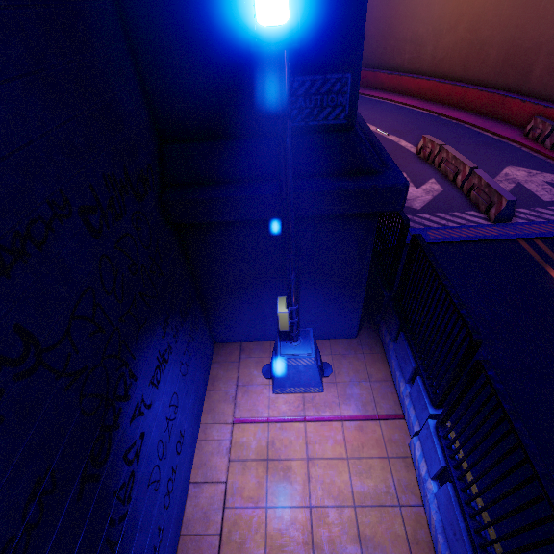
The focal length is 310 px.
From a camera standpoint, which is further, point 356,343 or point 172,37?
point 356,343

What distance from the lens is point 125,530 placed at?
324cm

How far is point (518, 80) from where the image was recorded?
688 inches

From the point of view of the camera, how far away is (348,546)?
4.42 m

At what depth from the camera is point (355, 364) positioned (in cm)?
672

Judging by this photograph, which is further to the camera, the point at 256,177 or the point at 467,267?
the point at 467,267

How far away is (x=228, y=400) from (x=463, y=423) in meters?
4.60

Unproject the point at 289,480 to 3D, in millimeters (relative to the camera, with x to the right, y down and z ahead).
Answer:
(218, 3457, 5113)

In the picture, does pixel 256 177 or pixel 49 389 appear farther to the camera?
pixel 256 177

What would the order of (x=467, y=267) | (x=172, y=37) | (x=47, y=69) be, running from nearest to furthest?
(x=47, y=69)
(x=172, y=37)
(x=467, y=267)

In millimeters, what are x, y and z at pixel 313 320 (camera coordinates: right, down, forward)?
(803, 986, 6843)

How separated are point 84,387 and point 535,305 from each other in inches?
387

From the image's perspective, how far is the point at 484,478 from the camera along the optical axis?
512cm

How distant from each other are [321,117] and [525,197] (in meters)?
11.6

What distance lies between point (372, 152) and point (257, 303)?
3549 mm

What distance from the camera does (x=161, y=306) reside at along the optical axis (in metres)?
4.48

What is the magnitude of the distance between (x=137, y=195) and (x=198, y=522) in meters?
5.02

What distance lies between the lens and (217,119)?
4577mm

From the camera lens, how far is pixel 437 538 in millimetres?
4253

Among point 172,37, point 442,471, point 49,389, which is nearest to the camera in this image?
point 49,389

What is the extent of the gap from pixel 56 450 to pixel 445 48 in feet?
92.2

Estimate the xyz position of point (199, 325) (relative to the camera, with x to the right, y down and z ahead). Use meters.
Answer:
(-1.58, 1.00, 6.26)

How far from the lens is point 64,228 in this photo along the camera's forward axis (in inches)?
104
